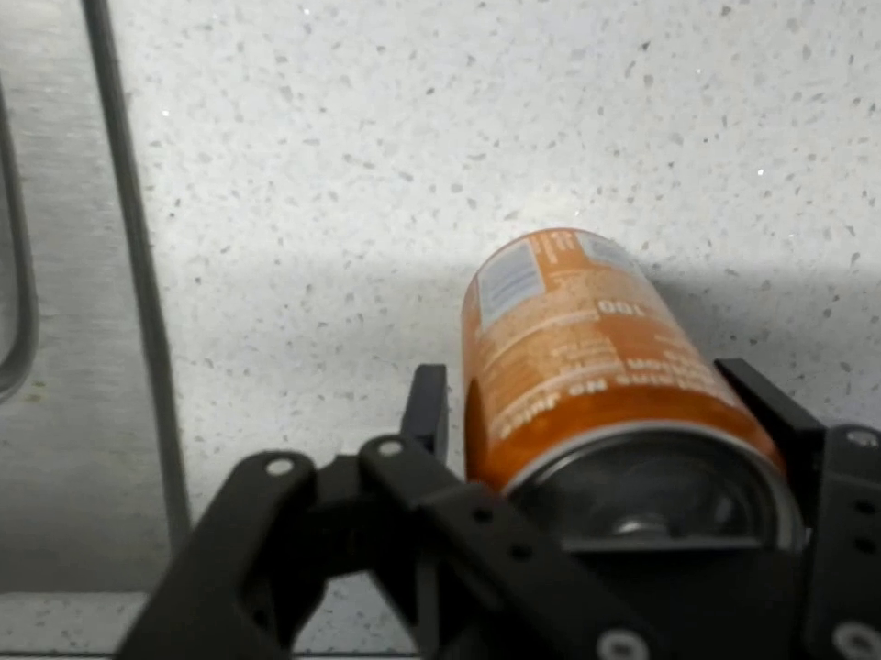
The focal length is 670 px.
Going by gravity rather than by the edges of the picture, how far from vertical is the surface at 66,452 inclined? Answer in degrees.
Around 89 degrees.
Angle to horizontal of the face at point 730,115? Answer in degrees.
Around 0 degrees.
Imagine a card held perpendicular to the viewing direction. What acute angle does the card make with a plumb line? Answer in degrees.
Around 66 degrees.
